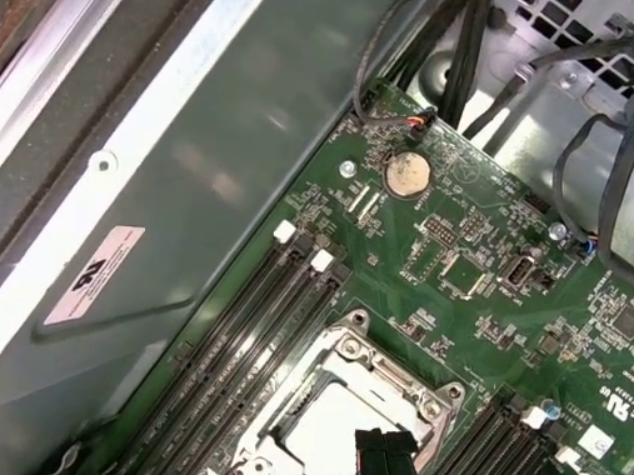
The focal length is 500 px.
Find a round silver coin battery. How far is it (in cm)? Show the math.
Pixel: (408, 173)
Endpoints: (408, 151), (408, 196)
Span in pixels = 196 - 151 = 45 px
Real span ≈ 2.0 cm
Depth = focal length × real span / span in pixels = 500 × 2.0 / 45 = 22.2 cm
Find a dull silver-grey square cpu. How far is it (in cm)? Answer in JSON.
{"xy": [328, 434], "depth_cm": 22.4}
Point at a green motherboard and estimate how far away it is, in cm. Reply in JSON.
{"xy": [482, 326], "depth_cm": 23.0}
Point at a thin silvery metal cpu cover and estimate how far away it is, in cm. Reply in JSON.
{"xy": [382, 370], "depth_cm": 22.5}
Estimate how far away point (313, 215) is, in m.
0.23
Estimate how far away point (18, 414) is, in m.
0.15
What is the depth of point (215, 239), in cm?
19.5
